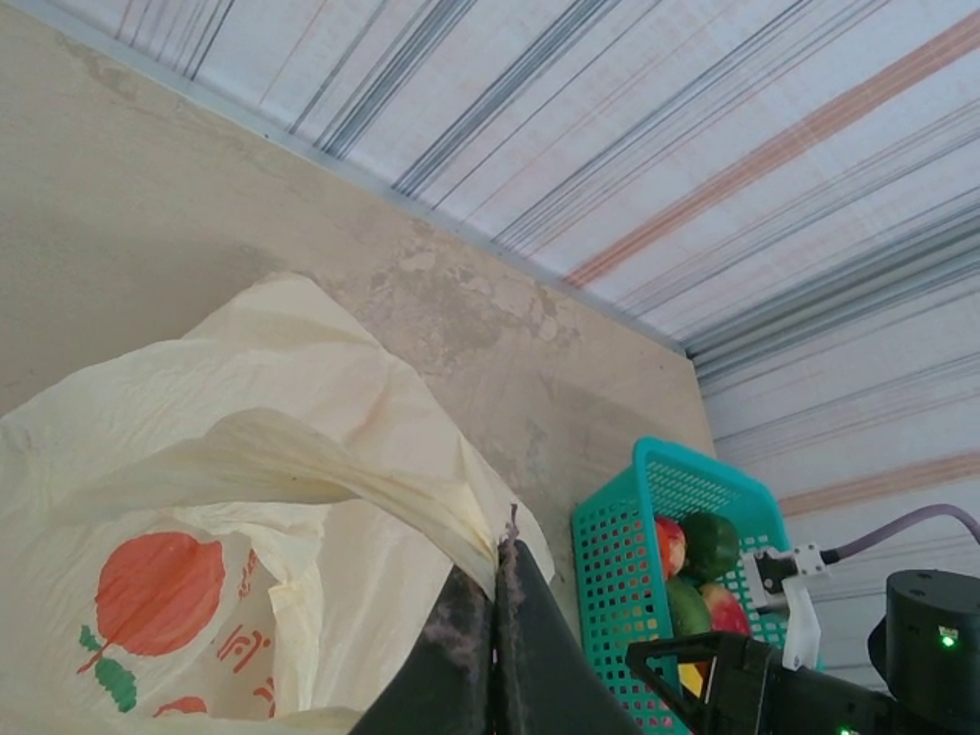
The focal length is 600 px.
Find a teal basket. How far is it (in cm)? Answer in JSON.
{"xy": [671, 481], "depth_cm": 56.4}
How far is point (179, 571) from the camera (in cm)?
30.3
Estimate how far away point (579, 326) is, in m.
0.712
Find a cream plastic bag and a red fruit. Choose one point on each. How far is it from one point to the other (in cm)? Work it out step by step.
Cream plastic bag: at (284, 608), depth ≈ 32.3 cm
Red fruit: at (671, 544), depth ≈ 55.4 cm
Gap across the image ≈ 28.6 cm
Depth gap = 55.4 - 32.3 = 23.1 cm
Total distance = √(gap across the image² + depth gap²) = √(28.6² + 23.1²) = 36.8 cm
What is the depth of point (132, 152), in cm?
40.1
